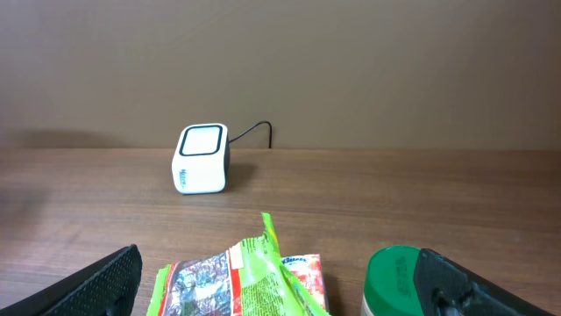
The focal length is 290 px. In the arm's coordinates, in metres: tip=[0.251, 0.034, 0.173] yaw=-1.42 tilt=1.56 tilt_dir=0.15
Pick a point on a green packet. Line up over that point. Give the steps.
Green packet: pixel (238, 283)
Where the gripper would land: below the picture
Offset right in the picture ≈ -0.046 m
Offset up in the picture ≈ 0.122 m
Picture right, in the arm's axes = (cos(yaw), sin(yaw)) = (cos(-1.42), sin(-1.42)) = (0.150, -0.989)
Picture up, in the arm's axes = (-sin(yaw), cos(yaw)) = (0.989, 0.150)
Move = offset right × picture right + offset up × picture up = -0.046 × (0.150, -0.989) + 0.122 × (0.989, 0.150) = (0.114, 0.064) m
New position = tip + move = (0.251, 0.034) + (0.114, 0.064) = (0.365, 0.098) m
Length of the move = √(0.114² + 0.064²) = 0.131 m
Lined up to begin with (within 0.02 m)? 0.131 ≥ 0.02, so no
